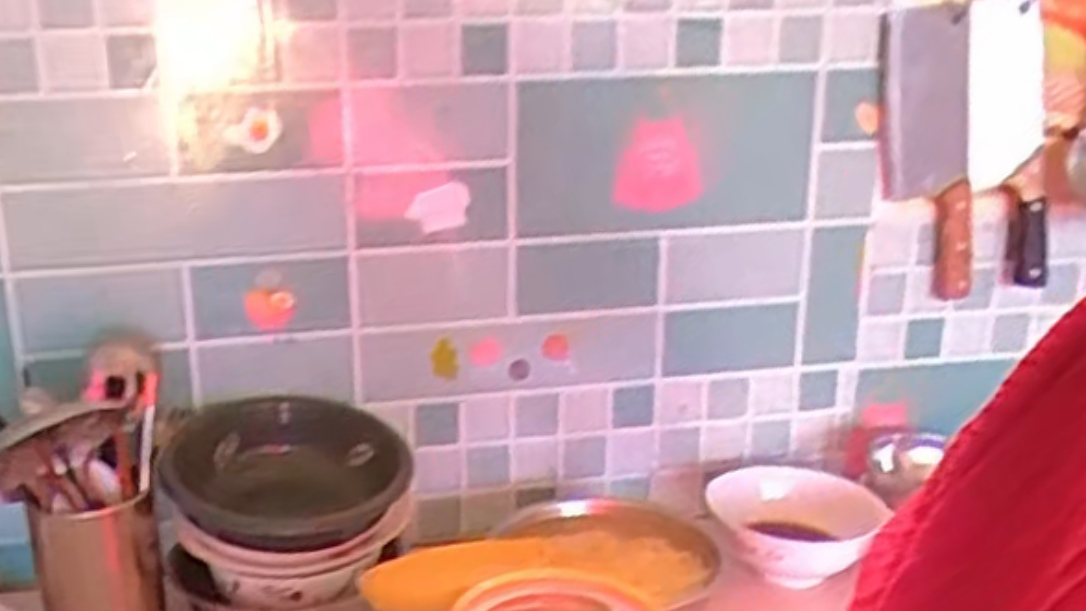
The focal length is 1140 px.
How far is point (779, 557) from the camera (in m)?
0.981
